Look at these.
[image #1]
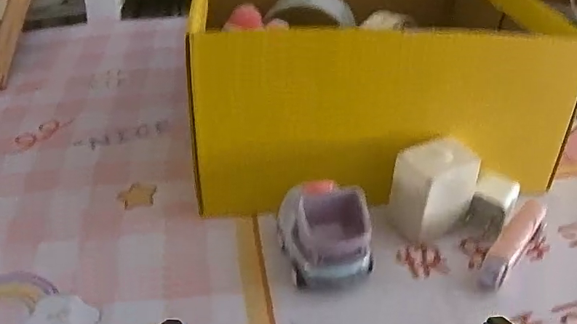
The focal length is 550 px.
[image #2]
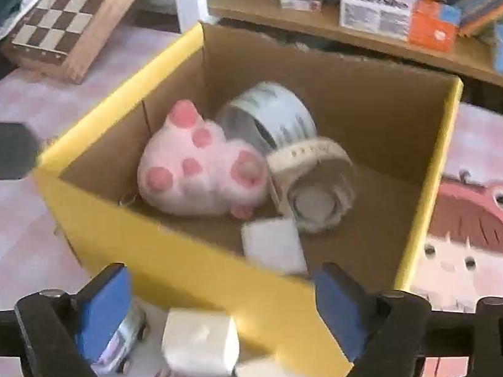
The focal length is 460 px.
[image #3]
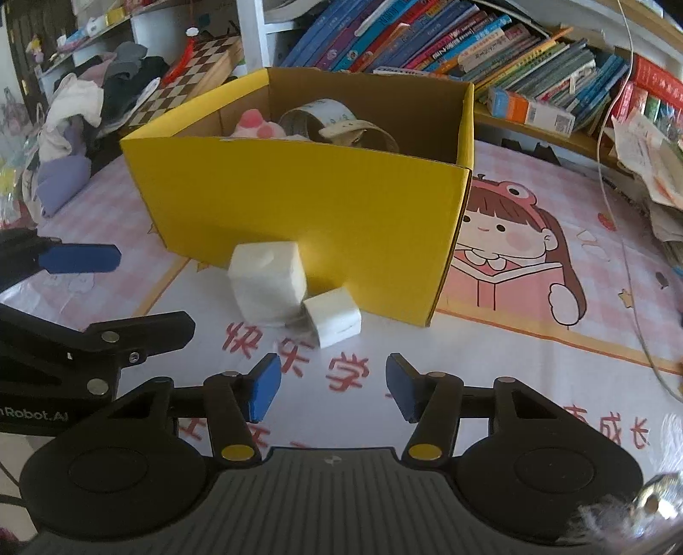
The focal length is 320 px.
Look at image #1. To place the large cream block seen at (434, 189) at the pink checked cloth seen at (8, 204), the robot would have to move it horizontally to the left in the image.
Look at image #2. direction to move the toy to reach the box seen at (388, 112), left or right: right
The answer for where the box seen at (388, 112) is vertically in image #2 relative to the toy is up.
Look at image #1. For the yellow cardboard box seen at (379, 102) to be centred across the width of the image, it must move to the left.
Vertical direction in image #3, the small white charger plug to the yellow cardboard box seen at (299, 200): up.
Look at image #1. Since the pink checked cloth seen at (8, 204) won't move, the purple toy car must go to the left in the image to meet it.
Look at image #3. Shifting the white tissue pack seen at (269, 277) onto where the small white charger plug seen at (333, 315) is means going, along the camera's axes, 3.6 centimetres right, 2.2 centimetres down and 0.8 centimetres forward.
